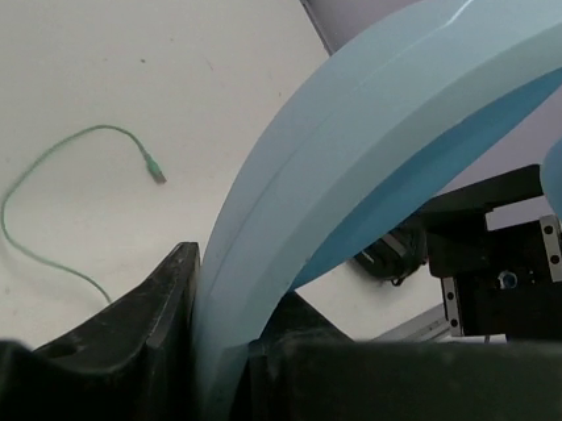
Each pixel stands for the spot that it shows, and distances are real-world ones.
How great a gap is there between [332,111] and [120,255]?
1.782ft

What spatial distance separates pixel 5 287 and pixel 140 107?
296 mm

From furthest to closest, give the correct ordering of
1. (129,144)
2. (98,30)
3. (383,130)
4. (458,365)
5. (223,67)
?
(223,67) → (98,30) → (129,144) → (383,130) → (458,365)

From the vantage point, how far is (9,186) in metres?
0.55

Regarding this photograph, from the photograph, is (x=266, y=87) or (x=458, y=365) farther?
(x=266, y=87)

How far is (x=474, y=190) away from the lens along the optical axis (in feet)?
1.20

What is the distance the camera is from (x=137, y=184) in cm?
63.3

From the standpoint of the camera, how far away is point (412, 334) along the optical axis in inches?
30.49

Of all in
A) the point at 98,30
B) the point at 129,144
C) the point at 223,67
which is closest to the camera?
the point at 129,144

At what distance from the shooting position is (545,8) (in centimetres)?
7.4

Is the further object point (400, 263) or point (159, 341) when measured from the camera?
point (400, 263)

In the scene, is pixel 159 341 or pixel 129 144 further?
pixel 129 144

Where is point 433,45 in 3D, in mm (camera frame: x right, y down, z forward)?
(22, -24, 77)

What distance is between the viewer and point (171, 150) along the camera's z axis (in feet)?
2.24

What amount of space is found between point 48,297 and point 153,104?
11.91 inches

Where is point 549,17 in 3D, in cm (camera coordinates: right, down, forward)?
(3.7, -2.6, 7.2)

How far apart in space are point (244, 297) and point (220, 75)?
0.75 meters

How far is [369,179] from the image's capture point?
0.249 feet

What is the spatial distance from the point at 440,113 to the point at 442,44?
0.01 metres

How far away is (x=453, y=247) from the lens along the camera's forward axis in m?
0.40

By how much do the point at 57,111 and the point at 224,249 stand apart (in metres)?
0.60

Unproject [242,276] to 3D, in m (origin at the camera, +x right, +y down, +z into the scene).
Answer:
(-0.006, 0.010, 0.082)

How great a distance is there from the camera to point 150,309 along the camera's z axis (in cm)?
9.3
